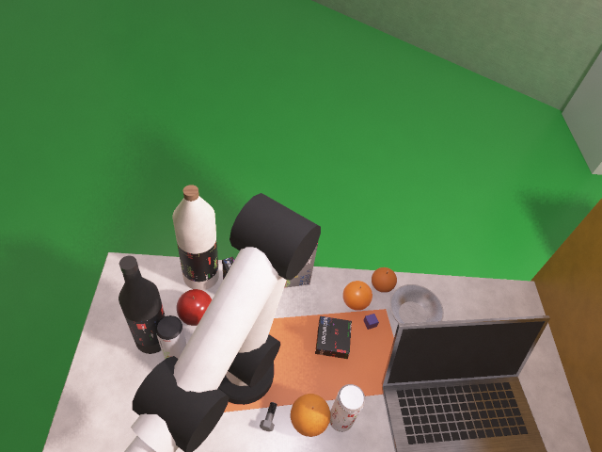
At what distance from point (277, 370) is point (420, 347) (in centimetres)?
31.7

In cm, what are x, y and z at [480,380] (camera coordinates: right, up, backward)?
(40.3, -34.8, -108.5)

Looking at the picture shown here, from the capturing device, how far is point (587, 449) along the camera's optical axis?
102.5 centimetres

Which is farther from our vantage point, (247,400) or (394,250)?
(394,250)

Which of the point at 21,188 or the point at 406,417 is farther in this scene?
the point at 21,188

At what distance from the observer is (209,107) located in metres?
2.799

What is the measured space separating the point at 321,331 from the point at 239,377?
0.839 ft

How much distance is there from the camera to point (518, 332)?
39.35 inches

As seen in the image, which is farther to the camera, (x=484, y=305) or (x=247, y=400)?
(x=484, y=305)

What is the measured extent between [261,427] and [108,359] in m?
0.367

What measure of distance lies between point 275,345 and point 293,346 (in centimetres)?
19.2

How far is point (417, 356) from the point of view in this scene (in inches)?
39.58

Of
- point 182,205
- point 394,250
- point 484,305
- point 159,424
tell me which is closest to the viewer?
point 159,424

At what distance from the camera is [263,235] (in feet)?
2.434

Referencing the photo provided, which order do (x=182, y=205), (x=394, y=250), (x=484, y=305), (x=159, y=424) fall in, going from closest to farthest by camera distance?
(x=159, y=424), (x=182, y=205), (x=484, y=305), (x=394, y=250)

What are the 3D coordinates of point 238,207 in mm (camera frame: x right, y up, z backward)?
(-304, 89, -2349)

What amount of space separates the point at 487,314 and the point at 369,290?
0.319 meters

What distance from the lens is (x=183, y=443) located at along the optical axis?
710mm

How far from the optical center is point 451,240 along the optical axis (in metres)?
2.343

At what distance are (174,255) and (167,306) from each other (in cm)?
103.0

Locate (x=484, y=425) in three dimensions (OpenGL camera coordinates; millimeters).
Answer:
(390, -421, -1023)

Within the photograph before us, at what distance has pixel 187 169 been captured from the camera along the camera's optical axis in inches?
97.41

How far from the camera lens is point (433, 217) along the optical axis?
2.425 metres
